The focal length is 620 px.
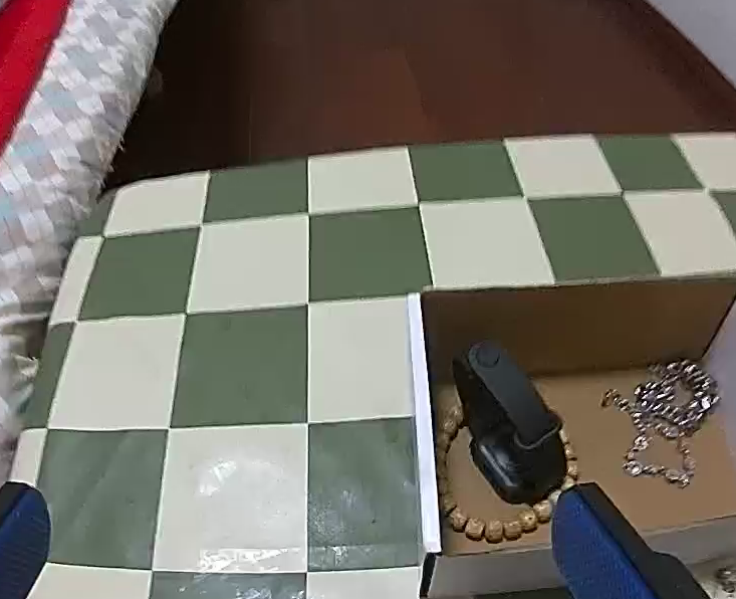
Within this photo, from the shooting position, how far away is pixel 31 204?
44.7 cm

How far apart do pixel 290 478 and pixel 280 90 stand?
1228 mm

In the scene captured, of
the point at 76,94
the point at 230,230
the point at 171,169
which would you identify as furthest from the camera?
the point at 171,169

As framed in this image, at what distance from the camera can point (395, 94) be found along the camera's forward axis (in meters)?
1.32

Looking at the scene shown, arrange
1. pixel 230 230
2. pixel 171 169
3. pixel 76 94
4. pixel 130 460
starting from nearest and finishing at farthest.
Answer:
pixel 130 460, pixel 230 230, pixel 76 94, pixel 171 169

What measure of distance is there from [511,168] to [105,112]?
406mm

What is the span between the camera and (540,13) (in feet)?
5.24

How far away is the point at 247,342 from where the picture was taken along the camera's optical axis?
349 millimetres

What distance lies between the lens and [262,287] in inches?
14.82

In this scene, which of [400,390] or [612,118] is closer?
[400,390]

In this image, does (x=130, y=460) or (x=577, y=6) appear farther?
(x=577, y=6)

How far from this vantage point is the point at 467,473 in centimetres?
29.0

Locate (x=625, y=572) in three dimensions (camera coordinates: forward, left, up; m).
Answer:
(0.083, -0.041, -0.041)

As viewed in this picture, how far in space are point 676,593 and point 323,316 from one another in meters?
0.29

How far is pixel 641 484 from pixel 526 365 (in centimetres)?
8.7

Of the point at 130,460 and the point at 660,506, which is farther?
the point at 130,460

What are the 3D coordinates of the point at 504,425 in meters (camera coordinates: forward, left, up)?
(0.261, -0.060, -0.054)

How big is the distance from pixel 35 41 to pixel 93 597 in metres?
0.61

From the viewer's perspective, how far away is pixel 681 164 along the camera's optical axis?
43.8 centimetres

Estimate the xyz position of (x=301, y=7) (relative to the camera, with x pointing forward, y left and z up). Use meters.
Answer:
(1.692, 0.180, 0.873)

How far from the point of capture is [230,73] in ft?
4.74

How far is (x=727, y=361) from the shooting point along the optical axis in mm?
292

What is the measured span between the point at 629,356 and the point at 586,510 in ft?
0.78
